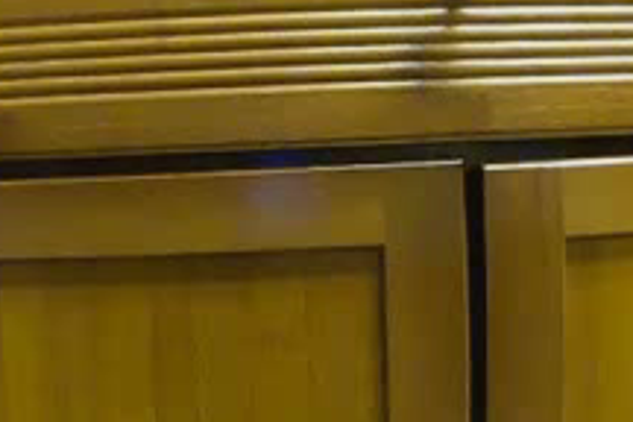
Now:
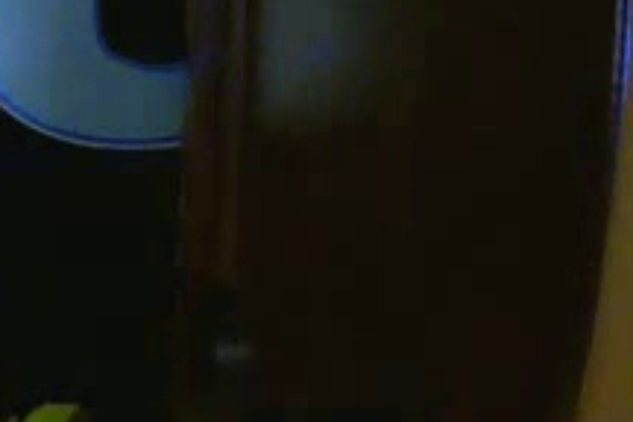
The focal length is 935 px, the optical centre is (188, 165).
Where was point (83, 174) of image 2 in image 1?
out of view
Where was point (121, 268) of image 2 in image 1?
out of view
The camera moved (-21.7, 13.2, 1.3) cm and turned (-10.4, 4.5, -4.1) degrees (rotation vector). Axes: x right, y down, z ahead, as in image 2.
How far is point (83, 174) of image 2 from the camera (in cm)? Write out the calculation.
Same point in image 1: out of view, so can't triangulate
Estimated depth ≈ 78.7 cm
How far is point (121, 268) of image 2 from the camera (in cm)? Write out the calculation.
Same point in image 1: out of view, so can't triangulate
Estimated depth ≈ 80.7 cm
